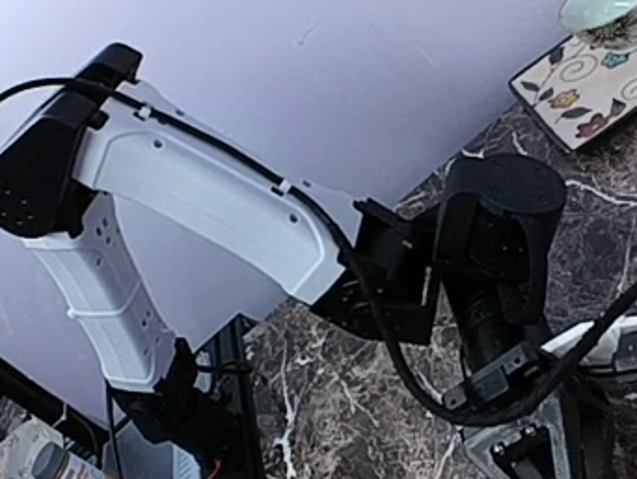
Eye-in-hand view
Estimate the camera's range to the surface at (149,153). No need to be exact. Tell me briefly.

In this image, the depth of the surface at (149,153) is roughly 37cm.

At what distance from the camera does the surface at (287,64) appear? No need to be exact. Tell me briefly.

The camera is separated from the surface at (287,64) by 72cm.

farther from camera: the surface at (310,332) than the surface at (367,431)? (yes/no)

yes

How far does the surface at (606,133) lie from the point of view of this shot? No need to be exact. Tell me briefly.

The range from the camera to the surface at (606,133) is 57cm.

